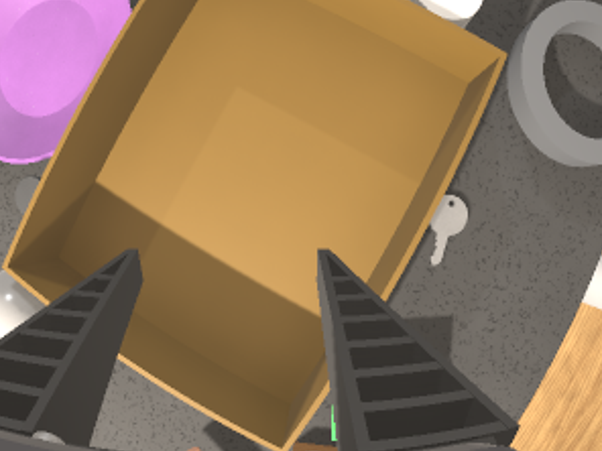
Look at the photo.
<question>How far does the camera sit from the bin at (253, 165) (inches)?</question>
<answer>Around 10.7 in.</answer>
<question>what depth is the key at (446, 224) at
Give it in inches.</question>
<answer>Depth: 10.5 in.</answer>
<question>camera to the plate at (35, 49) distance pls
Give it in inches.</question>
<answer>Somewhere near 10.8 in.</answer>
<question>How far is pixel (153, 269) from where the picture was taken (inches)?</question>
<answer>It's 11.0 in away.</answer>
<question>Estimate the distance from the camera to pixel (94, 246). Give it in inches.</question>
<answer>11.1 in or so.</answer>
